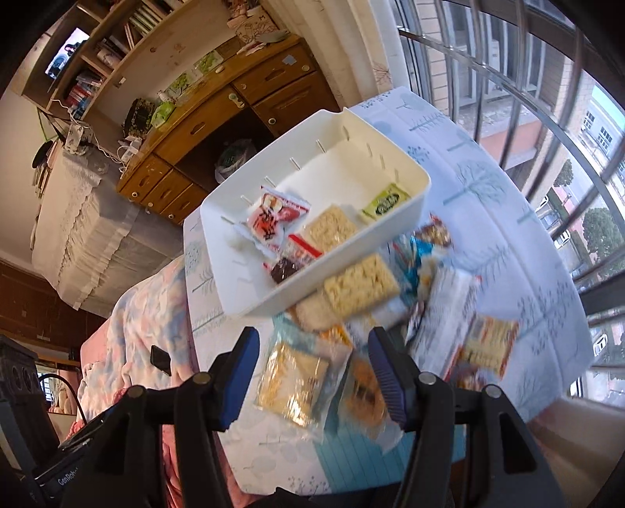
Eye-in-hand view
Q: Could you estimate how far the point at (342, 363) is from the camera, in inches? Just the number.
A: 11.4
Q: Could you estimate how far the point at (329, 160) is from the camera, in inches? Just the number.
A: 16.5
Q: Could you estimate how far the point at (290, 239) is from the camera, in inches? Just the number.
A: 15.5
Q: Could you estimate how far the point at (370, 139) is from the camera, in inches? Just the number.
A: 13.0
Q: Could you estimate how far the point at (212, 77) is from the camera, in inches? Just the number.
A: 31.7
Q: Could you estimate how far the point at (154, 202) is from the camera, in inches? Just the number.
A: 43.9
